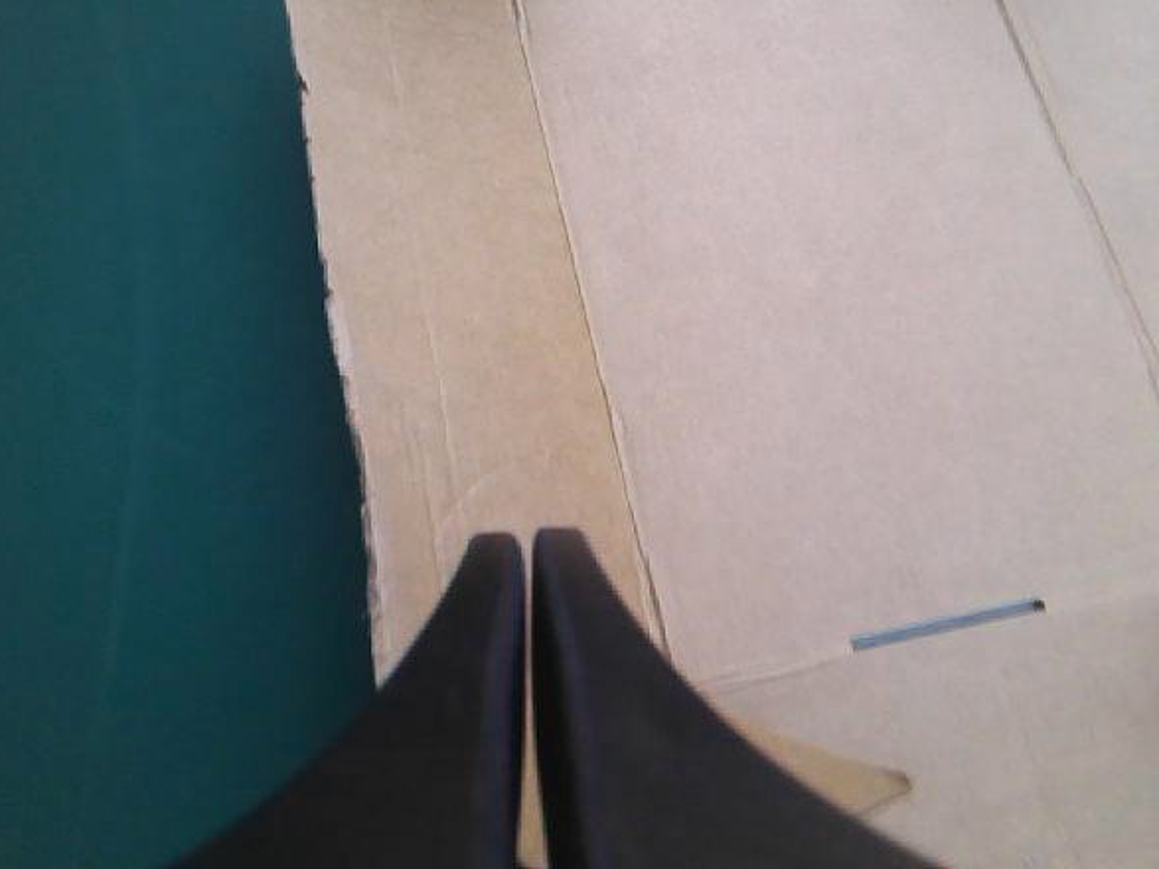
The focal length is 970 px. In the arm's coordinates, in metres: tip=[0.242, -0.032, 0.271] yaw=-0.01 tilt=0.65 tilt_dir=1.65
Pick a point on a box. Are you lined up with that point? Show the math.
Box: at (804, 277)
Spot straight below the gripper: (574, 617)
Offset right in the image ≈ 0.084 m
Offset up in the image ≈ 0.112 m
Image right, in the arm's axes = (cos(yaw), sin(yaw)) = (cos(-0.01), sin(-0.01)) = (1.000, -0.010)
Image up, in the arm's axes = (-sin(yaw), cos(yaw)) = (0.010, 1.000)
Move = offset right · image right + offset up · image up = 0.084 · (1.000, -0.010) + 0.112 · (0.010, 1.000) = (0.085, 0.111) m
Target = tip + move = (0.242, -0.032) + (0.085, 0.111) = (0.327, 0.079) m
Distance to move = √(0.085² + 0.111²) = 0.140 m
Lined up (within 0.02 m)? 0.140 ≥ 0.02, so no
